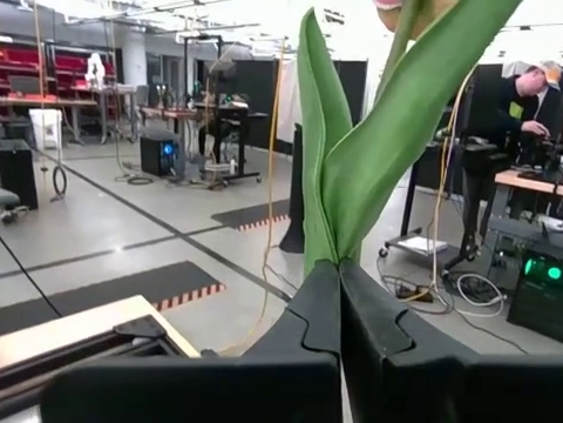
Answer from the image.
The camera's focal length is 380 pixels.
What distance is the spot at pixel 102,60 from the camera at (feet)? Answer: approx. 17.0ft
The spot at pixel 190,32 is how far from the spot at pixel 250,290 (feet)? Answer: approx. 13.5ft
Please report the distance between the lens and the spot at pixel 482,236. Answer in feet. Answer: approx. 9.4ft
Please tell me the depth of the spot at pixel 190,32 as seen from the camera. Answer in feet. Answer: approx. 17.1ft
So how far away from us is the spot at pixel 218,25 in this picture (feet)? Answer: approx. 17.0ft
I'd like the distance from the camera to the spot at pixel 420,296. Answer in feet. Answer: approx. 8.2ft
